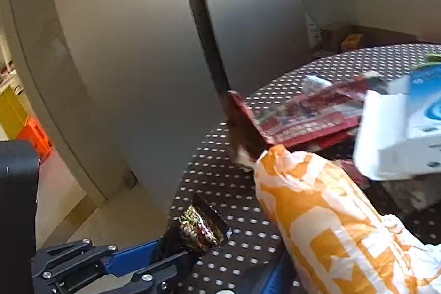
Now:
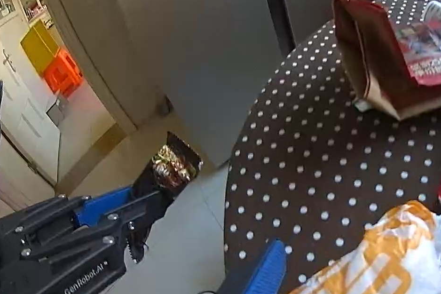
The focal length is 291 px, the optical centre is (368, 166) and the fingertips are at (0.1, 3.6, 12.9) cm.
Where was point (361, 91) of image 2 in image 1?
[236, 159]
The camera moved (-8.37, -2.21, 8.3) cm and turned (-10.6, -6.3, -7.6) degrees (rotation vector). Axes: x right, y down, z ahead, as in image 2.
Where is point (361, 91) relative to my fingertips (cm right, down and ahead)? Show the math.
Same point in image 1: (236, 159)
Lens distortion: too large to triangulate
Depth ~ 18.1 cm
Right of the camera = (x - centre x) * depth / focal length = (361 - 368) * 18.1 / 291 = -0.4 cm
Down from the camera = (y - centre y) * depth / focal length = (91 - 166) * 18.1 / 291 = -4.7 cm
Offset = (right, down, depth) - fingertips = (-0.4, -4.7, 18.1) - (0.1, 3.6, 12.9) = (-0.5, -8.3, 5.2) cm
Is that point where the fingertips would close? no
